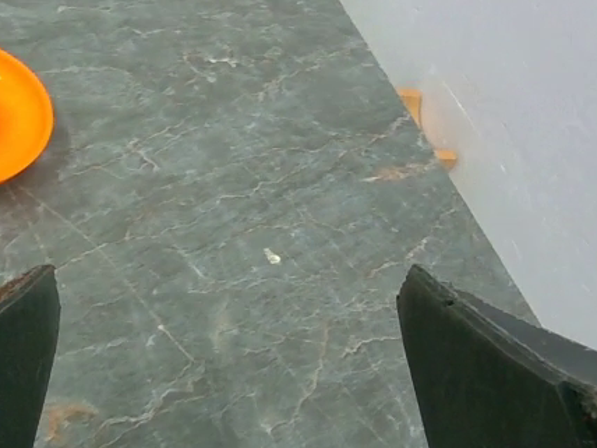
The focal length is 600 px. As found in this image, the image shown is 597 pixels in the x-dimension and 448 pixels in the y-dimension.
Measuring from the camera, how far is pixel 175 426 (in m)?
0.228

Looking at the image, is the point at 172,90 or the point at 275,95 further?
the point at 275,95

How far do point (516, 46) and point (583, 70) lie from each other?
0.172ft

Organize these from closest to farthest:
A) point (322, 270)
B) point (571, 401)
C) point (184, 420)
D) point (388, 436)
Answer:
point (571, 401) < point (184, 420) < point (388, 436) < point (322, 270)

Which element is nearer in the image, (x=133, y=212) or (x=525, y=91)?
(x=133, y=212)

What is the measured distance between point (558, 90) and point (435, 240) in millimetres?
125

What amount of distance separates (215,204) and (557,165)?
0.220m

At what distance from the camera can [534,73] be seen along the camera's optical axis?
15.66 inches

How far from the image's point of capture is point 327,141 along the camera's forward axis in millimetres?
371

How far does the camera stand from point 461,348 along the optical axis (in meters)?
0.113

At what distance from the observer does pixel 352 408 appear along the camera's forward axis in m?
0.265

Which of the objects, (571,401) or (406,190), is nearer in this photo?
(571,401)

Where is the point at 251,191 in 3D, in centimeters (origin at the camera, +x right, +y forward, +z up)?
(-2.5, 31.9, 1.7)

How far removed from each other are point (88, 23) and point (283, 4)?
160mm

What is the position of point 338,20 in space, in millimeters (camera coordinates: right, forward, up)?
(30, 469, 158)

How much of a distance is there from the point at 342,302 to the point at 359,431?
6.3 cm

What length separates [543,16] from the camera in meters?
0.388

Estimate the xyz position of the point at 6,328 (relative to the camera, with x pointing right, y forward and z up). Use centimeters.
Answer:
(-5.5, 10.8, -2.0)

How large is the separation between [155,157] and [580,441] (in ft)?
0.859

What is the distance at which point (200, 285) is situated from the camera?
271 mm

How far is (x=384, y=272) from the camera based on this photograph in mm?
322

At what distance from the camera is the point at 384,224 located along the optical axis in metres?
0.345

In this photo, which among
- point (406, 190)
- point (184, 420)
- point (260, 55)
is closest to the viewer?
point (184, 420)
